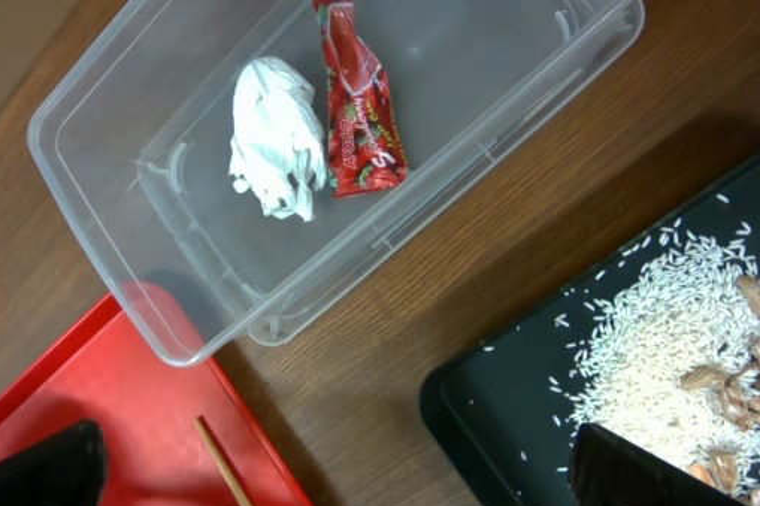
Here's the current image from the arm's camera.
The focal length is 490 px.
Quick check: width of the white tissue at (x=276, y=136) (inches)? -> Close to 2.4 in.
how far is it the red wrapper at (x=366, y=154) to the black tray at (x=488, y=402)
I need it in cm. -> They're about 17.4 cm apart.
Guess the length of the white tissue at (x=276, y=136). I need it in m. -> Around 0.100 m long.
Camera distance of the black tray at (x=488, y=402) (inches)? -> 12.0 in, roughly.
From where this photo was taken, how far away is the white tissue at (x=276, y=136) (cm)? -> 31.8 cm.
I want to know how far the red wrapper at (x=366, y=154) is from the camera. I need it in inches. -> 11.8 in, roughly.
